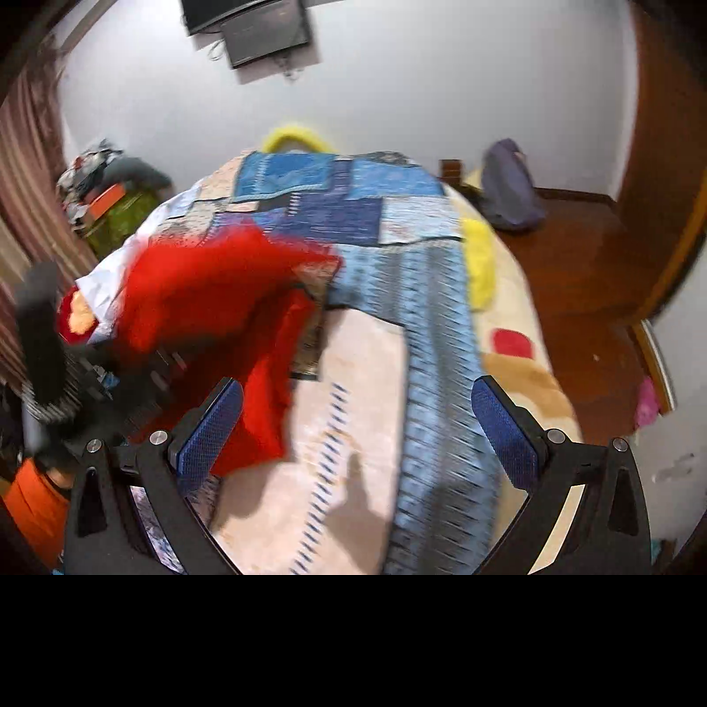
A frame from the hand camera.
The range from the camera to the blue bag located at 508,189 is 111.9 centimetres.
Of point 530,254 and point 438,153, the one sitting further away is point 438,153.
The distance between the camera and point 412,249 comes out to 38.0 centimetres.
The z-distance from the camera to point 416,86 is 100.4 centimetres.
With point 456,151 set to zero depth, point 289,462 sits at -103.2 centimetres.
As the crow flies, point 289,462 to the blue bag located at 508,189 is 139.9 centimetres.
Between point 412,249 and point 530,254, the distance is 104.8 centimetres.
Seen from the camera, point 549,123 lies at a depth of 99.5 centimetres.
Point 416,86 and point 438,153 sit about 39.9 centimetres from each other.
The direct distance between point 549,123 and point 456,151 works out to 62.7 centimetres.
